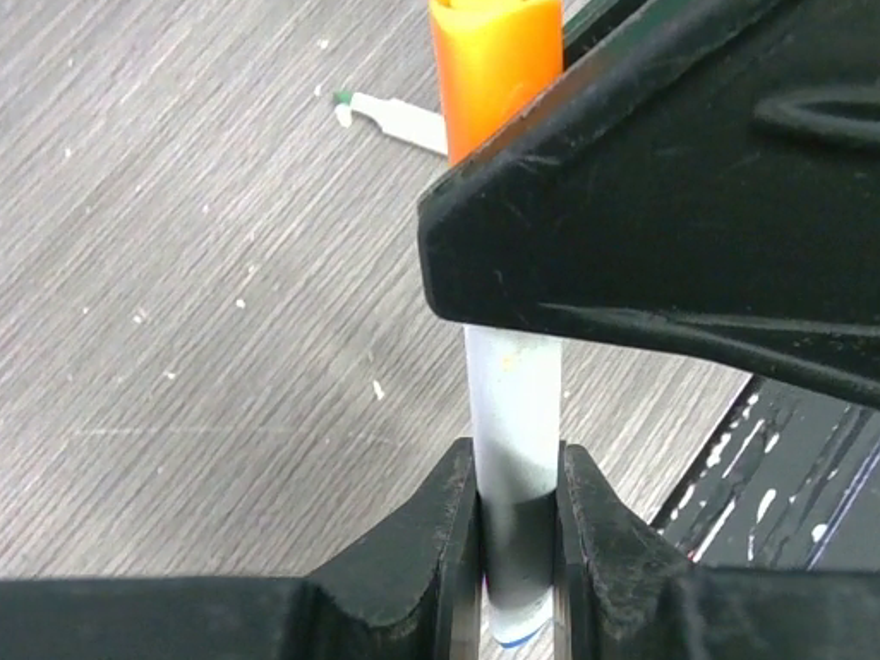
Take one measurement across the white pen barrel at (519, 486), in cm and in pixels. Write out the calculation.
Real span ≈ 1.1 cm
Endpoints: (479, 486), (554, 486)
Span in the image = 554 − 479 = 75 px
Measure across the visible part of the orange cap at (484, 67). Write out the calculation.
Real span ≈ 1.1 cm
Endpoints: (439, 73), (561, 57)
Span in the image = √((561 − 439)² + (73 − 57)²) = 123 px
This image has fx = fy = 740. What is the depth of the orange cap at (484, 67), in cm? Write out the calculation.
Distance from the camera = focal length × real span ÷ span in the image = 740 × 1.1 ÷ 123 = 6.6 cm
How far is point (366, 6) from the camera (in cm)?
28.4
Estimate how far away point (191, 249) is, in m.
0.262
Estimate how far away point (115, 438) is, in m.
0.252
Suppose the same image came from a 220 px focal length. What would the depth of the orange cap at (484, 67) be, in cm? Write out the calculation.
Distance from the camera = focal length × real span ÷ span in the image = 220 × 1.1 ÷ 123 = 2.0 cm
